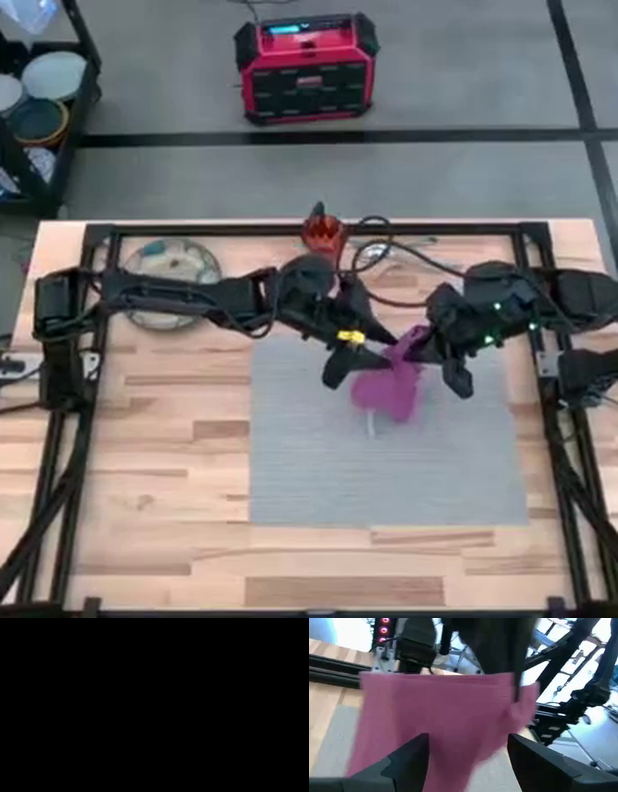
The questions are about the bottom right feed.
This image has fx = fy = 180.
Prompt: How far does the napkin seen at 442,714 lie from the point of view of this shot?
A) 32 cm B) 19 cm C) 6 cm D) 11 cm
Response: D

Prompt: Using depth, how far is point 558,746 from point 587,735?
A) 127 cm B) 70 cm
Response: B

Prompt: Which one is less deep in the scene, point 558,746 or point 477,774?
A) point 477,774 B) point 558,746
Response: A

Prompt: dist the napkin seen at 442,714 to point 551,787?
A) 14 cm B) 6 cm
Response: B

